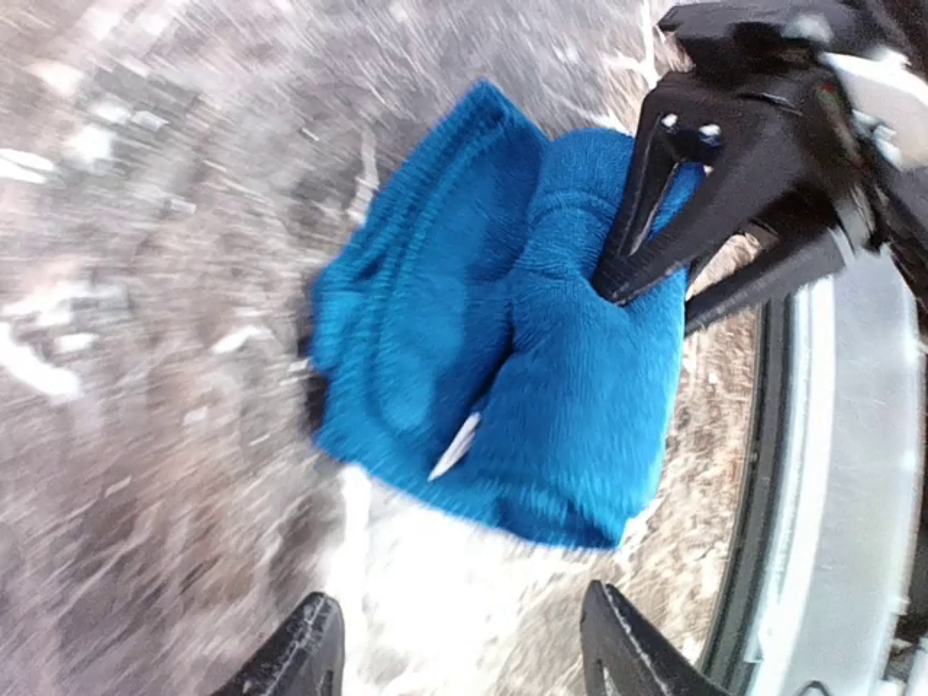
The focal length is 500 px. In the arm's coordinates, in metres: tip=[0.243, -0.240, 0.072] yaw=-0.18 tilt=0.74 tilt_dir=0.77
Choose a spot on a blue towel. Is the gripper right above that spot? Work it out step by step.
Blue towel: pixel (458, 308)
Where the gripper would land: (367, 550)
Error right in the picture: about 0.026 m
Error up in the picture: about 0.077 m
Picture right, in the arm's axes = (cos(yaw), sin(yaw)) = (cos(-0.18), sin(-0.18)) = (0.984, -0.179)
Picture up, in the arm's axes = (-sin(yaw), cos(yaw)) = (0.179, 0.984)
Move = error right * picture right + error up * picture up = 0.026 * (0.984, -0.179) + 0.077 * (0.179, 0.984) = (0.039, 0.071) m
New position = tip + move = (0.243, -0.240) + (0.039, 0.071) = (0.282, -0.169) m
Distance to move = sqrt(0.039^2 + 0.071^2) = 0.081 m
Lined up (within 0.02 m)? 0.081 >= 0.02, so no
